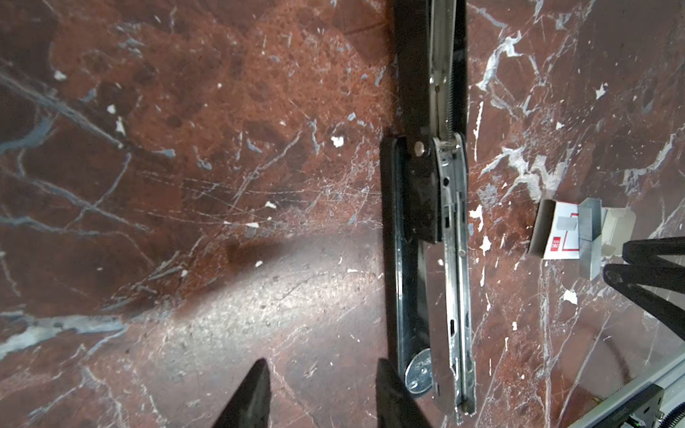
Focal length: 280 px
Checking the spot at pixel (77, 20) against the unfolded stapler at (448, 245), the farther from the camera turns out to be the unfolded stapler at (448, 245).
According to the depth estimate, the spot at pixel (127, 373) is 10.8cm from the camera.
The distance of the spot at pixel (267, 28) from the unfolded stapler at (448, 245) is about 12.0cm.
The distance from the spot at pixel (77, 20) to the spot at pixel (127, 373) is 12.2cm.
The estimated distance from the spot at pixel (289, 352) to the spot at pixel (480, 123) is 16.2cm.
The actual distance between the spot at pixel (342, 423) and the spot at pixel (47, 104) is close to 19.7cm.
